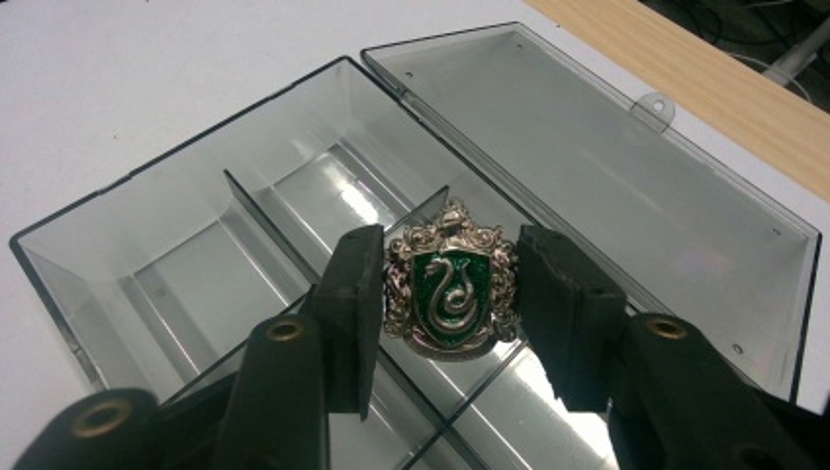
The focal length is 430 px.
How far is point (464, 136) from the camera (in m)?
0.202
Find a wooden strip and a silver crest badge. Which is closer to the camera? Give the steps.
Wooden strip: at (764, 118), depth ≈ 22.9 cm
Silver crest badge: at (451, 269), depth ≈ 8.5 cm
Depths: 8.5 < 22.9
Answer: silver crest badge
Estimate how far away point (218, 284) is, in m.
0.161
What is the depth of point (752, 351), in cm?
16.4
